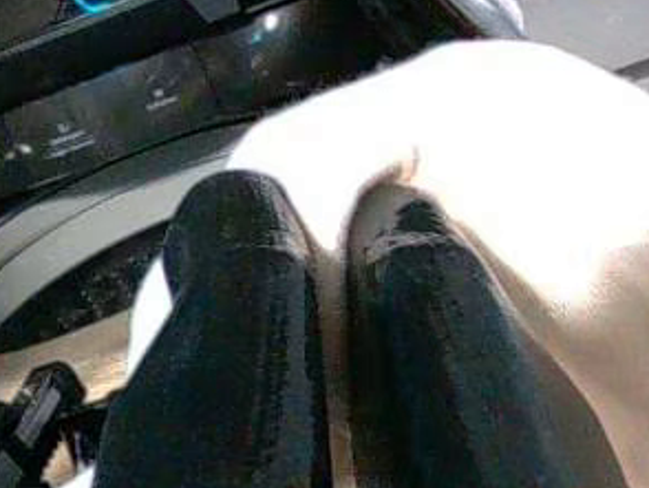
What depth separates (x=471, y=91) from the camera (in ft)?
0.348

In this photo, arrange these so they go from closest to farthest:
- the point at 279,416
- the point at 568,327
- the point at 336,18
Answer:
the point at 279,416, the point at 568,327, the point at 336,18

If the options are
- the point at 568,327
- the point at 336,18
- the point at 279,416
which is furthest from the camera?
the point at 336,18

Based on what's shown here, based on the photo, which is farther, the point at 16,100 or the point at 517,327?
the point at 16,100

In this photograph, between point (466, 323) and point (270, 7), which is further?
point (270, 7)

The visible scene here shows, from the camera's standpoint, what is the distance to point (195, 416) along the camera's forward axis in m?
0.063

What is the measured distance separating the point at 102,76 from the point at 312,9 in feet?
0.608

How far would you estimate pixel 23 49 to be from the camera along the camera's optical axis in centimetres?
71.0

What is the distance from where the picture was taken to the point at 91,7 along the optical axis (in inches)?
27.41

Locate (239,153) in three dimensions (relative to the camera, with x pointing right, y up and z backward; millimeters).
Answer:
(-9, 10, -98)

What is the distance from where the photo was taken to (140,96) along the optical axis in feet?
2.412

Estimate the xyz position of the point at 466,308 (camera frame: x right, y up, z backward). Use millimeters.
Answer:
(11, -5, -73)

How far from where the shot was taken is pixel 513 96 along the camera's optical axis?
107mm

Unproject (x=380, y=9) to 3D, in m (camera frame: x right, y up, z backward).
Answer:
(0.039, 0.161, -0.604)

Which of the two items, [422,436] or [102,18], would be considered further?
[102,18]

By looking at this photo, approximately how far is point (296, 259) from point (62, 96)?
703 mm

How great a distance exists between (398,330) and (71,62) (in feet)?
2.294

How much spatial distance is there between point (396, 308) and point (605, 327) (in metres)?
0.040

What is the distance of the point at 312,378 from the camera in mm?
66

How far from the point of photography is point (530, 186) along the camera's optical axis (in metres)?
0.105

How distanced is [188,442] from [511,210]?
55 mm

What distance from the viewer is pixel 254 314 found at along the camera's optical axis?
0.069 m
